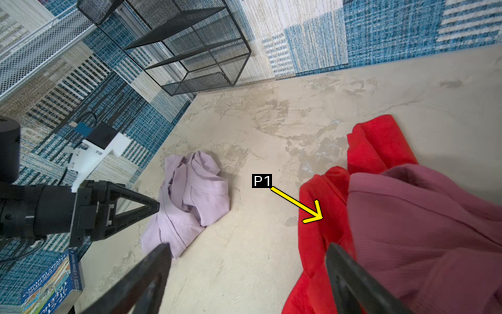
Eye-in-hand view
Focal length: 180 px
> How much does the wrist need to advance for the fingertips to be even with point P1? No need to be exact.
0.07 metres.
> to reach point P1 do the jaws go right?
Yep.
